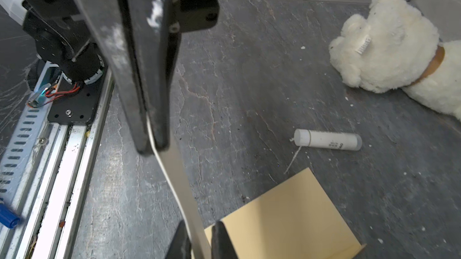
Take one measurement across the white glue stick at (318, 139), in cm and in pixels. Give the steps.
Physical size ≈ 10.5 cm
Opposite edges: (293, 137), (362, 143)
Size in the image = √((362 - 293)² + (143 - 137)²) = 69 px
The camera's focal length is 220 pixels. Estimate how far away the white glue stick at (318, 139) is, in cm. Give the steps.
Distance from the camera = focal length × physical size / size in the image = 220 × 10.5 / 69 = 33.5 cm
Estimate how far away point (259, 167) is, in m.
0.344
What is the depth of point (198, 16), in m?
0.137
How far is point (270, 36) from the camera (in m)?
0.483
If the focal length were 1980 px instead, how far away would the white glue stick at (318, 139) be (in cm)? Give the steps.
Distance from the camera = focal length × physical size / size in the image = 1980 × 10.5 / 69 = 301.3 cm
